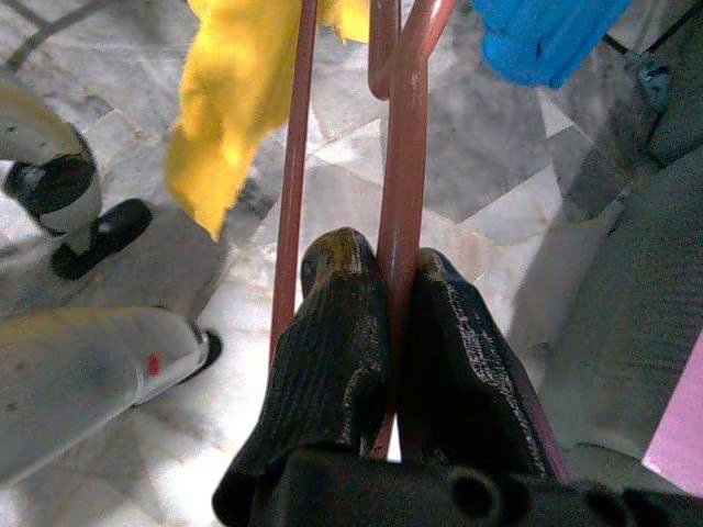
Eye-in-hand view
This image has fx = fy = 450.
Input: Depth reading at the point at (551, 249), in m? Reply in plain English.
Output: I'd estimate 0.970 metres.
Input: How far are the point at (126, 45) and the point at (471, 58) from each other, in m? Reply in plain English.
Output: About 0.739 metres, straight-line.
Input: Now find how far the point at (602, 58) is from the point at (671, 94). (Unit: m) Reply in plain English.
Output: Close to 0.192 metres.
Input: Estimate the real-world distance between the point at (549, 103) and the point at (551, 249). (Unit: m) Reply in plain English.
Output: 0.364 metres or so.
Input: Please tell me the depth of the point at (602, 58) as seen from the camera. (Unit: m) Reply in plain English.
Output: About 1.133 metres.
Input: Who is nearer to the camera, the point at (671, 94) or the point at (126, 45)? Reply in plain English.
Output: The point at (126, 45), it seems.
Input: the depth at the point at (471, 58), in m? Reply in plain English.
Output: Depth: 1.040 metres.
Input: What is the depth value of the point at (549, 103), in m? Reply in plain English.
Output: It's 1.060 metres away.
